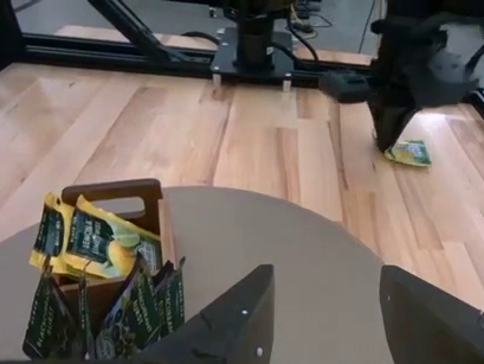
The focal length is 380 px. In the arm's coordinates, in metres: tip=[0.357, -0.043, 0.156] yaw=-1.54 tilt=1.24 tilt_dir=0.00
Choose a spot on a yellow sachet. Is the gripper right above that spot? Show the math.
Yellow sachet: at (105, 238)
Spot straight below the gripper: below the image
Error right in the image ≈ -0.133 m
Error up in the image ≈ 0.123 m
Image right, in the arm's axes = (cos(yaw), sin(yaw)) = (cos(-1.54), sin(-1.54)) = (0.031, -1.000)
Image up, in the arm's axes = (-sin(yaw), cos(yaw)) = (1.000, 0.031)
Move = error right · image right + error up · image up = -0.133 · (0.031, -1.000) + 0.123 · (1.000, 0.031) = (0.119, 0.137) m
Goal = tip + move = (0.357, -0.043) + (0.119, 0.137) = (0.476, 0.094) m
Length of the move = √(0.119² + 0.137²) = 0.181 m
Lined up (within 0.02 m)? 0.181 ≥ 0.02, so no
